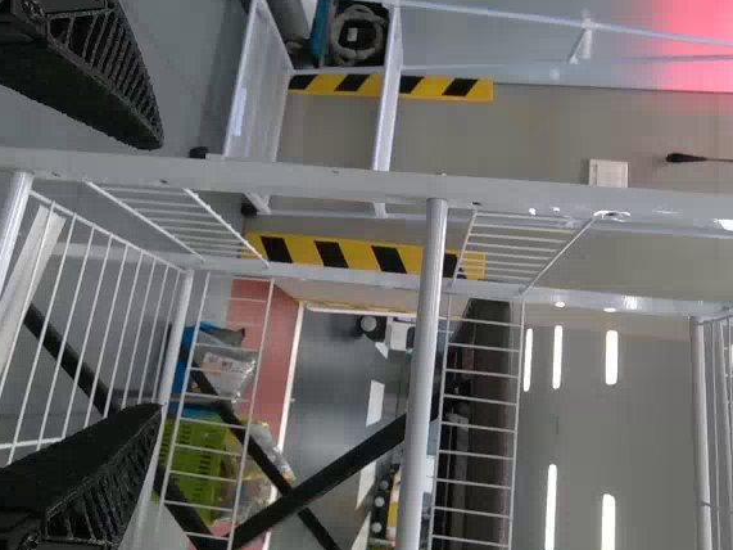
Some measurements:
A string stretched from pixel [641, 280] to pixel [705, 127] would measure 0.56m.
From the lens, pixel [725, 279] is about 1.47m away.
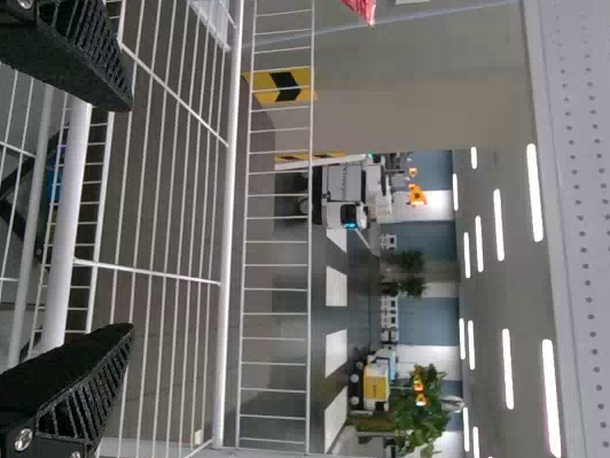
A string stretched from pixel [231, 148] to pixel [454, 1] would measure 1.42m.
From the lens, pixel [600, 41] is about 0.47m away.
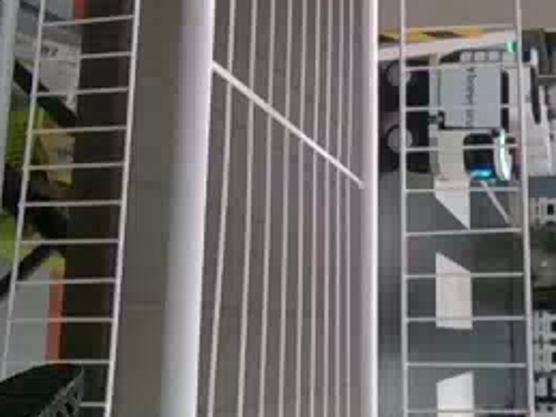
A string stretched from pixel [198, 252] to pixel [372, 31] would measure 0.30m.
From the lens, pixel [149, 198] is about 0.60m away.
